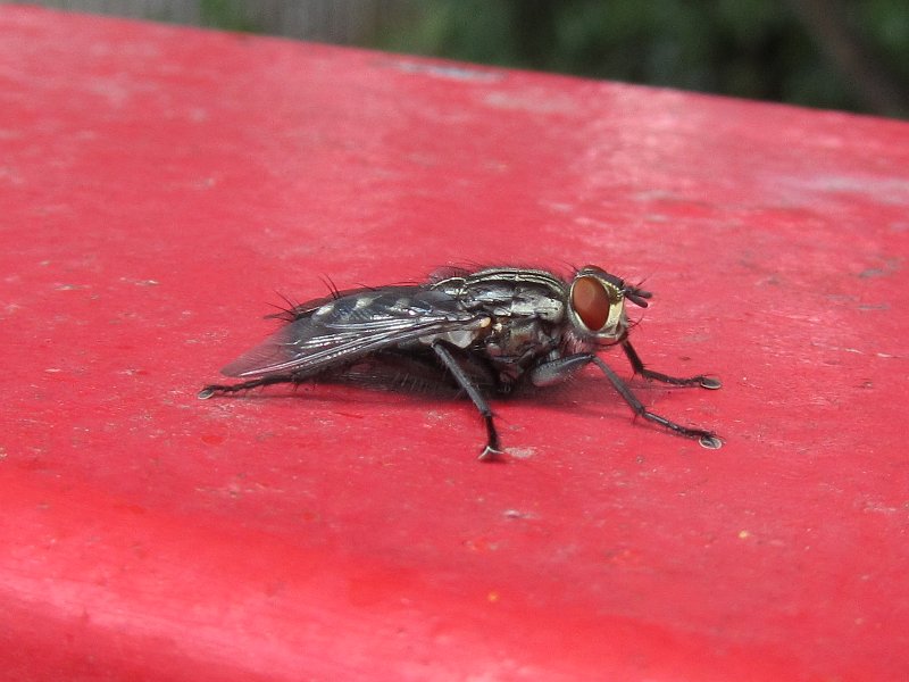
Q: For my lab report, what is the width of the fly at <463, 338>?
A: around 5 mm
Q: Longest visible extent of the fly at <463, 338>?
A: around 14 mm
